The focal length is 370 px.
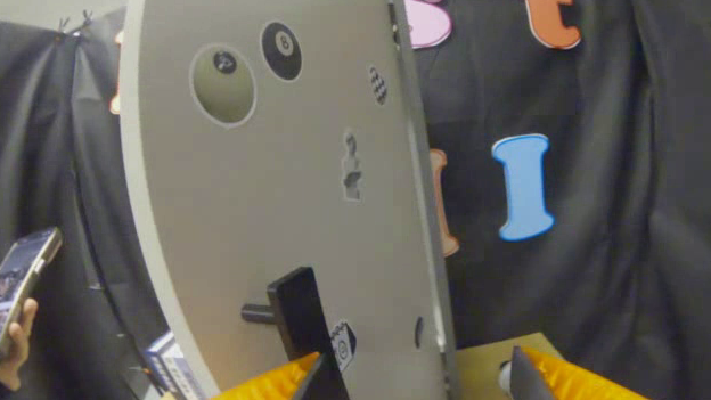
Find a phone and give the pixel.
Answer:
[13, 287]

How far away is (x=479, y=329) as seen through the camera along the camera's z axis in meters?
1.146

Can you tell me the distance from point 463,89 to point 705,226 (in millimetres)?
897

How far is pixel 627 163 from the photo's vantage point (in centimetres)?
99.8

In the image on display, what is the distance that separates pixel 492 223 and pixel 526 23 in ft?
2.440

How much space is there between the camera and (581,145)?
1015 millimetres

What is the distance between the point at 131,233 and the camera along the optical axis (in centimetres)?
97.9

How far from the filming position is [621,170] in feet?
3.290

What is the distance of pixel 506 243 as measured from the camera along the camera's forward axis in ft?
3.573

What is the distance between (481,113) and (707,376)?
1284mm

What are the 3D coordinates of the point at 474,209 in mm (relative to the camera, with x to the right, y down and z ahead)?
(355, 30, 1080)

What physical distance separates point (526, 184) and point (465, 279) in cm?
39.8

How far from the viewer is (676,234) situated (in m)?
0.874

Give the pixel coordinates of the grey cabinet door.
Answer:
(251, 163)

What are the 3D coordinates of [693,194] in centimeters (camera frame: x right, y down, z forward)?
(100.6, -3.2, 78.7)

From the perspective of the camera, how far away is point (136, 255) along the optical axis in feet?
3.245
